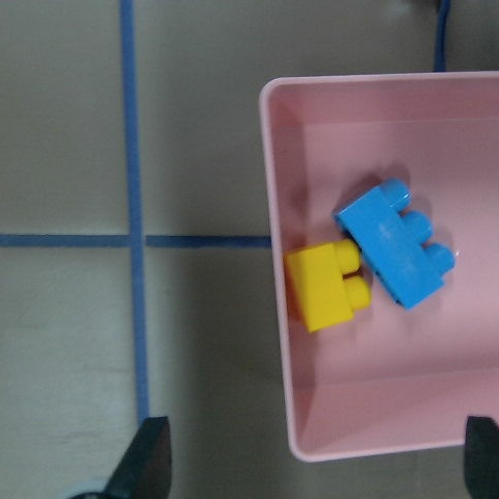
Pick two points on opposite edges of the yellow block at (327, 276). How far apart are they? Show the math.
Actual size ≈ 6.3 cm
Opposite edges: (317, 245), (342, 321)
Size in the image = √((342 - 317)² + (321 - 245)²) = 80 px
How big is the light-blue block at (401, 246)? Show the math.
Actual size ≈ 9.4 cm
Opposite edges: (365, 194), (433, 291)
Size in the image = √((433 - 365)² + (291 - 194)²) = 118 px
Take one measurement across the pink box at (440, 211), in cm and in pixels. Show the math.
Actual size ≈ 24.1 cm
Opposite edges: (436, 74), (447, 445)
Size in the image = √((447 - 436)² + (445 - 74)²) = 371 px
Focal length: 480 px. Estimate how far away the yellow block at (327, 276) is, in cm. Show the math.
Distance = focal length · actual size / size in the image = 480 · 6.3 / 80 = 37.8 cm
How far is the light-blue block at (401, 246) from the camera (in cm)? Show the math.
Distance = focal length · actual size / size in the image = 480 · 9.4 / 118 = 38.2 cm
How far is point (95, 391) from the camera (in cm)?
39.4
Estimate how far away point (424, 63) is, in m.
0.40
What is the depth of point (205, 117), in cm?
38.4
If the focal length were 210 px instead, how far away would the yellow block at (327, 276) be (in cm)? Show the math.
Distance = focal length · actual size / size in the image = 210 · 6.3 / 80 = 16.5 cm
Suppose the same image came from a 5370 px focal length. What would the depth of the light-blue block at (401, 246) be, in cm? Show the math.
Distance = focal length · actual size / size in the image = 5370 · 9.4 / 118 = 427.8 cm
